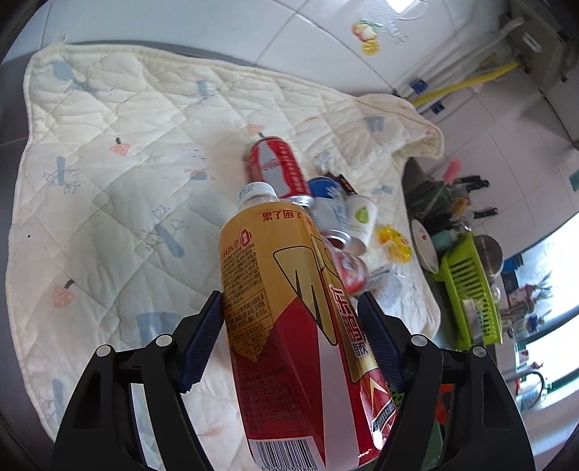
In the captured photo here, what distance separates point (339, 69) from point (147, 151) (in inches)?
13.99

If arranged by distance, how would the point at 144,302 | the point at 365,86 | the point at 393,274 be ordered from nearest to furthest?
the point at 144,302 < the point at 393,274 < the point at 365,86

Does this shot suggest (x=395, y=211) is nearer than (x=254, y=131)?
No

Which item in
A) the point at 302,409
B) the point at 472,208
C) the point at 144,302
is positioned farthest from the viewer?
the point at 472,208

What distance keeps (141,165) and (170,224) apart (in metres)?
0.087

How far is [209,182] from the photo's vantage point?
0.890 feet

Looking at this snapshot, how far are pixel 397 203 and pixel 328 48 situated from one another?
1.389 ft

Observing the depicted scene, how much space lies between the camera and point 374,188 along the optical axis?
52.4cm

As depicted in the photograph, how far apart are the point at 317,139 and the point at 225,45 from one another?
244mm

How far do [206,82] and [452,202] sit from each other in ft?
2.840

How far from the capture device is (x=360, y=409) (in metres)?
0.061

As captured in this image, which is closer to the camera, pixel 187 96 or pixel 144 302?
pixel 144 302

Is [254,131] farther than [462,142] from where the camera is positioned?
No

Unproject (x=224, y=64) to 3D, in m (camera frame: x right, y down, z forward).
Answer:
(-0.082, -0.214, 0.218)

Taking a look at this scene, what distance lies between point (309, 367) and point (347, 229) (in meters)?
0.241

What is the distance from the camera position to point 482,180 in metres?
0.669

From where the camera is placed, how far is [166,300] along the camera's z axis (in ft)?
0.602

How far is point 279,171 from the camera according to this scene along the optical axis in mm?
275

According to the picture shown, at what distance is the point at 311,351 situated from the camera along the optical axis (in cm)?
7.8

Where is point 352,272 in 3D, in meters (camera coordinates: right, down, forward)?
(0.073, 0.043, 0.253)

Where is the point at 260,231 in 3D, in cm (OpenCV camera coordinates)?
(-1.5, -0.2, 11.6)

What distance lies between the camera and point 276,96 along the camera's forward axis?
31.4cm

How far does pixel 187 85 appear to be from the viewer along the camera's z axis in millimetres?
222
